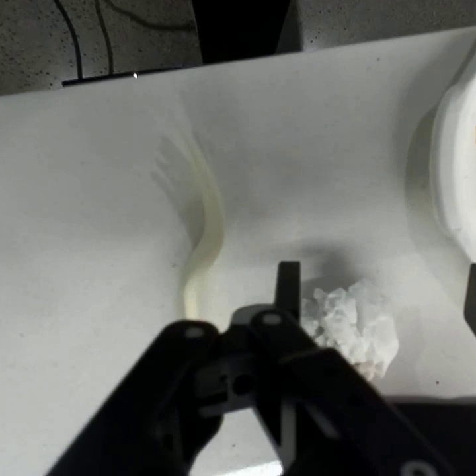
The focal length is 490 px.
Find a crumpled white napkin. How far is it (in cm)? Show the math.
Pixel: (361, 328)
Edge pixels: (313, 291), (397, 351)
Apparent span = √((397 - 313)² + (351 - 291)²) = 103 px
True span ≈ 3.8 cm
Depth = focal length × true span / apparent span = 490 × 3.8 / 103 = 18.1 cm
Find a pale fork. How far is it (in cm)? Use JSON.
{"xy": [211, 227], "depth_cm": 18.3}
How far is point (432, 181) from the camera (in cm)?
18.2
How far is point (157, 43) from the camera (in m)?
1.028
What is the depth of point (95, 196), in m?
0.180
